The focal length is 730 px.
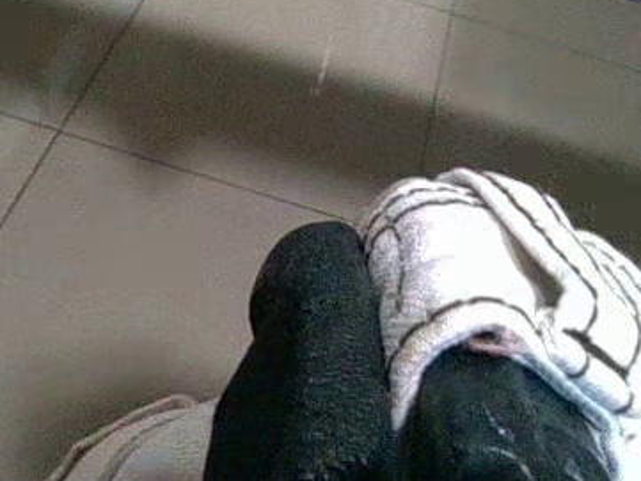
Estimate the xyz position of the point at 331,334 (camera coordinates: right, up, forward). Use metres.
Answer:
(0.001, -0.009, 0.069)

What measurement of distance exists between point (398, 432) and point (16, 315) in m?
0.938

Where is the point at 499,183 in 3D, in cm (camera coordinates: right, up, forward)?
(2.4, 0.8, 9.9)

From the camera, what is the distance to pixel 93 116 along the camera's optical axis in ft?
3.577

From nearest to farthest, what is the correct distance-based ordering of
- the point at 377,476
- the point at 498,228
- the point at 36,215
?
the point at 377,476 < the point at 498,228 < the point at 36,215

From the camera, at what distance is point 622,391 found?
7.6 cm

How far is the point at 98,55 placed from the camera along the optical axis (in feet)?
3.779

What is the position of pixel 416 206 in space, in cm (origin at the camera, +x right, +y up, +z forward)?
(1.2, 0.4, 9.4)

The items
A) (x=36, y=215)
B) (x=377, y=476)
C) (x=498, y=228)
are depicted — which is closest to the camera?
(x=377, y=476)

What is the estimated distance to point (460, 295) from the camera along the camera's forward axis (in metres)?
0.073

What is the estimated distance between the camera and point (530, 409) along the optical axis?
65mm

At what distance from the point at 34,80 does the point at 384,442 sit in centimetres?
116.2

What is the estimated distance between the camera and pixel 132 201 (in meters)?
1.029

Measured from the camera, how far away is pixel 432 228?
8.8 centimetres

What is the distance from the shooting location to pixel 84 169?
1039 mm

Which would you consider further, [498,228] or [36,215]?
[36,215]

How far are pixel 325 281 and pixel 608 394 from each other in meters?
0.031

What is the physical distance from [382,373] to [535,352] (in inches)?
0.59

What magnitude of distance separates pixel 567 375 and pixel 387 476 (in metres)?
0.022

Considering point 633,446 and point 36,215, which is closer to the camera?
point 633,446

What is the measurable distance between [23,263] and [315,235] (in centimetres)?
94.8

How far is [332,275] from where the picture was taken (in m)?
0.078
